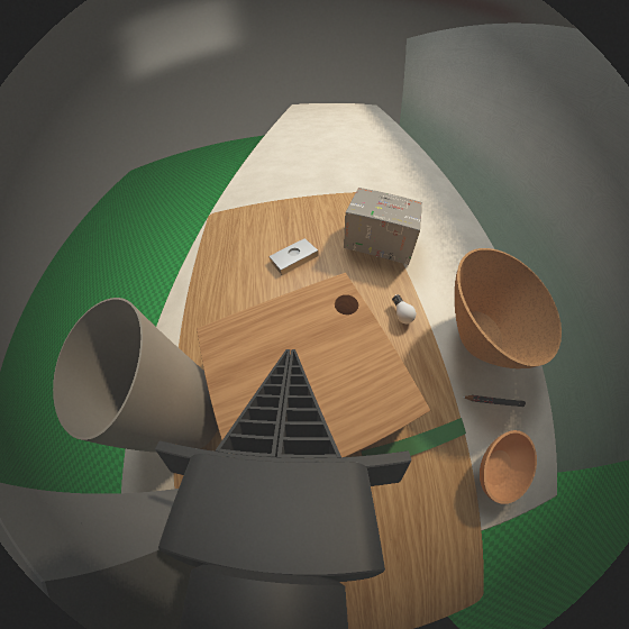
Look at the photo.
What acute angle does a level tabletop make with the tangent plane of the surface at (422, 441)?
About 0 deg
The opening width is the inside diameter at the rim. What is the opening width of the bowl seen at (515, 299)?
About 14.8cm
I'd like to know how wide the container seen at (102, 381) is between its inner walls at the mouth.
About 10.8cm
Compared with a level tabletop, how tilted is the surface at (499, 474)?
About 0 deg
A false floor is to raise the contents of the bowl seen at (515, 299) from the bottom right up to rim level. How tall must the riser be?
About 7.9cm
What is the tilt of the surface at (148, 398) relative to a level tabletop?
About 90 deg
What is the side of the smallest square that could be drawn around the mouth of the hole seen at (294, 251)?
About 1.8cm
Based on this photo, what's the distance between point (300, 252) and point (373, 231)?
About 10.7cm
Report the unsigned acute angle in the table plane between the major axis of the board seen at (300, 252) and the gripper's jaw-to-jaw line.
About 35 deg
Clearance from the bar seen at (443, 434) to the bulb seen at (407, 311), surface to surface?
About 12.4cm
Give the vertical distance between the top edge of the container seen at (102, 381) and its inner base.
About 14.0cm
